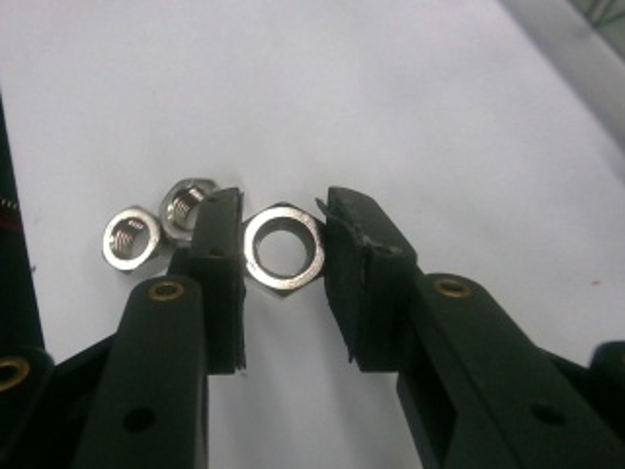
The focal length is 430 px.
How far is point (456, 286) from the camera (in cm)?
7.4
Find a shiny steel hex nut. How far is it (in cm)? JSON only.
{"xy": [133, 219], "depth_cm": 13.8}
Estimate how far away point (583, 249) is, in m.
0.108
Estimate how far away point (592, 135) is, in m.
0.115
